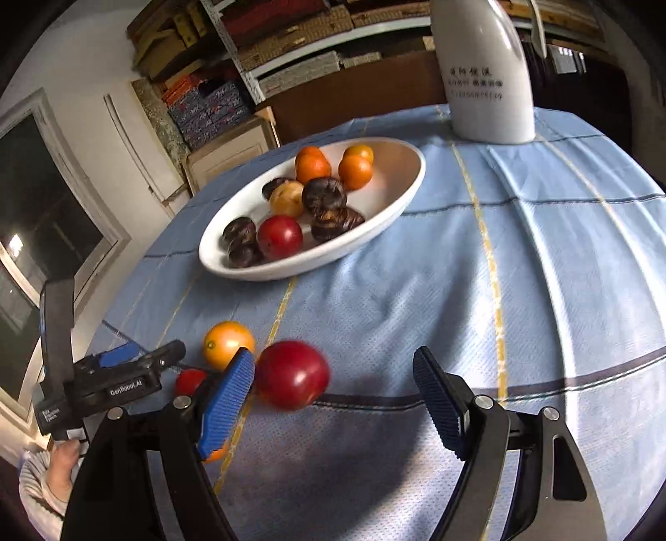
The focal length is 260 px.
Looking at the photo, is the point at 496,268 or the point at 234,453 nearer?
the point at 234,453

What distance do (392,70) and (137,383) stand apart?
3.999 ft

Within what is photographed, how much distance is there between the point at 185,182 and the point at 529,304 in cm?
171.1

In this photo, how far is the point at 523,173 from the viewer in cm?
20.6

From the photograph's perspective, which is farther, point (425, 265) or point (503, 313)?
point (425, 265)

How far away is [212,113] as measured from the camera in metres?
1.097

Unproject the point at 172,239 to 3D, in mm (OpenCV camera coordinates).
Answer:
(-328, -89, 435)

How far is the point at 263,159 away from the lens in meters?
0.562

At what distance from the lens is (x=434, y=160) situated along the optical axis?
0.278m

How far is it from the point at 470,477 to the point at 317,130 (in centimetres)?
126.1

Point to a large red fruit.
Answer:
(293, 374)

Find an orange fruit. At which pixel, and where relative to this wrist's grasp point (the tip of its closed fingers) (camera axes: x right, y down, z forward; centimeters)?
(228, 343), offset (-7.0, 0.2, 2.3)

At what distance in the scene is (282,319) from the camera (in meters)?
0.191

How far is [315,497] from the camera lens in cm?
9.8

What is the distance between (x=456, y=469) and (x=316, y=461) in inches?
2.82

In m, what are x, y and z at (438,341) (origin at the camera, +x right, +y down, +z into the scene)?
(0.059, 0.033, 0.136)

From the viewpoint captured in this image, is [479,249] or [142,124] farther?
[142,124]

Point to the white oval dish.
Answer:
(399, 195)

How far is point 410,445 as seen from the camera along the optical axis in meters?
0.103

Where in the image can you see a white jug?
[487, 83]

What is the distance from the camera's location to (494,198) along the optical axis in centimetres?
19.6
